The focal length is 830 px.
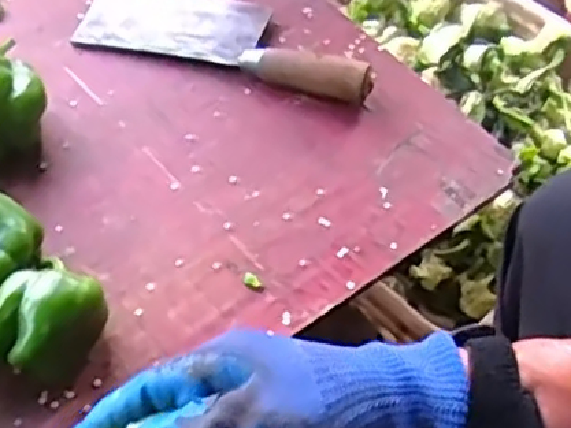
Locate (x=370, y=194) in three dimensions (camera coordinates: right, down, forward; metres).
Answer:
(0.061, -0.014, 0.589)

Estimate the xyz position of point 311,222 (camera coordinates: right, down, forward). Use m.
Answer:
(0.018, 0.006, 0.569)

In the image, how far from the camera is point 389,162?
1.974ft

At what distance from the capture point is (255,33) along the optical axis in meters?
0.664

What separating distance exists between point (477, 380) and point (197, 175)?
0.297 meters

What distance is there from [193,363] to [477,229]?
396 millimetres

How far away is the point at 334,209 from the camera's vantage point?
0.575 meters

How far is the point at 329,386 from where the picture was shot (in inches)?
13.48

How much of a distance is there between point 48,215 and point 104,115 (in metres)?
0.096

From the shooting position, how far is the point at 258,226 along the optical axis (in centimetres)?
56.7

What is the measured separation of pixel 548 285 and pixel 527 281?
1.3cm

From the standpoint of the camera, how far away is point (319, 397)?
0.340 meters

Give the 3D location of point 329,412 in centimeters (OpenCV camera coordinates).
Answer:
(1.8, 8.1, 33.7)

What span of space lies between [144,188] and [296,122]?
0.126m

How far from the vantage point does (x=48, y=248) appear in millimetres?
555

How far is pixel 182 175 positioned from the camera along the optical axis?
0.587 metres

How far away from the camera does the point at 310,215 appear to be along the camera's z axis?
1.880 ft

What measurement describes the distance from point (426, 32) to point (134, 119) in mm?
322
